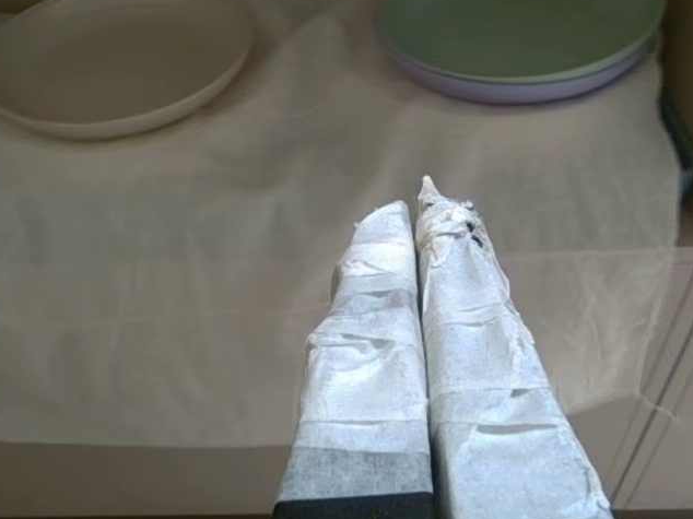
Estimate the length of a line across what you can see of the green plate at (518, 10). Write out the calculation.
Real size: about 18.9 cm
Edge pixels: (382, 10), (664, 10)
Size in pixels = 664 - 382 = 282 px
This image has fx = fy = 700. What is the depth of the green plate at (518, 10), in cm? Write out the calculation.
Depth = focal length * real size / size in pixels = 700 * 18.9 / 282 = 46.9 cm
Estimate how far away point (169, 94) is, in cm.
48.5
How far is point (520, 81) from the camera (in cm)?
42.1
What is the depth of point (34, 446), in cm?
60.0
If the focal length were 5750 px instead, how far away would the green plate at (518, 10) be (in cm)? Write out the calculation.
Depth = focal length * real size / size in pixels = 5750 * 18.9 / 282 = 385.4 cm
